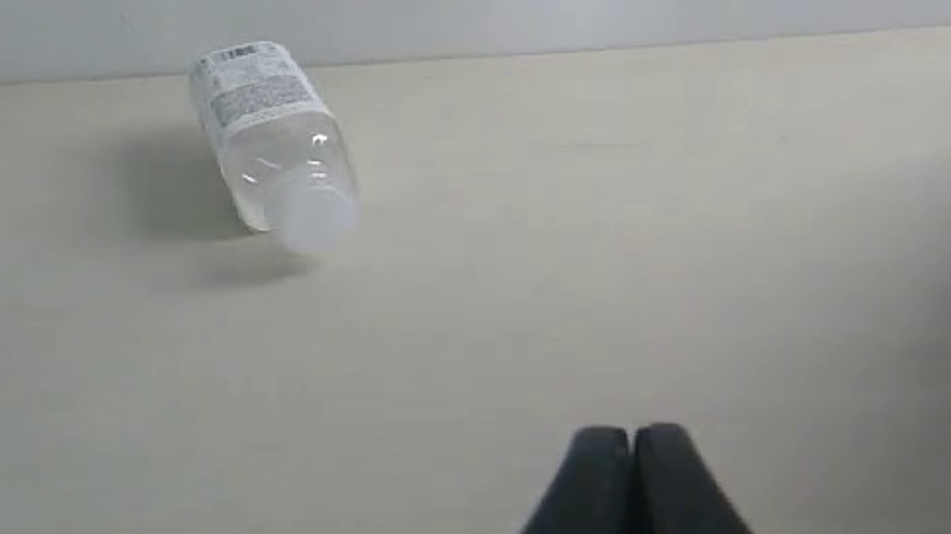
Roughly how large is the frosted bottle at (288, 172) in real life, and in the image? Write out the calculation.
Real size ~ 11.8 cm
Edges: (238, 46), (321, 253)
Size in pixels = sqrt((321 - 238)**2 + (253 - 46)**2) = 223 px
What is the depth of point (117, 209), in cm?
52.3
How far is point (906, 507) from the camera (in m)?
0.330
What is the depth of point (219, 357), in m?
0.417
